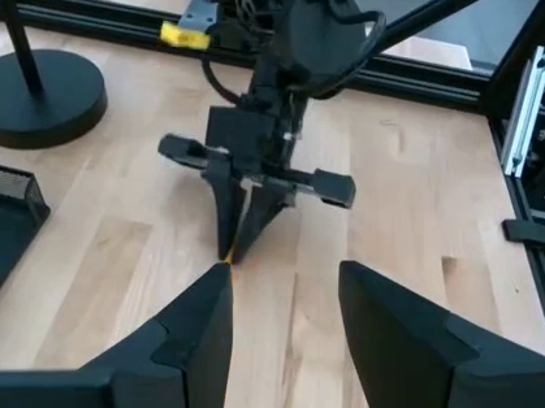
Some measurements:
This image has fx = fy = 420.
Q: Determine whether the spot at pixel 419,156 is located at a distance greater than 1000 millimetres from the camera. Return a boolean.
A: False
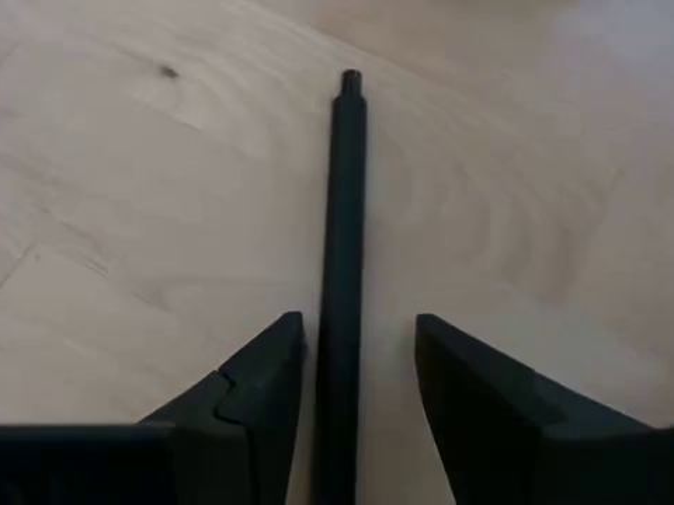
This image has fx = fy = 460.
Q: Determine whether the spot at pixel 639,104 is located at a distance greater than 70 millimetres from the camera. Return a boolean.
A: True
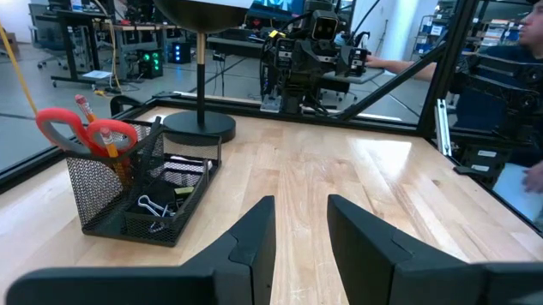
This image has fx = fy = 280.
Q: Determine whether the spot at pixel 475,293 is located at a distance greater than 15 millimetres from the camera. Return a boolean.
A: True
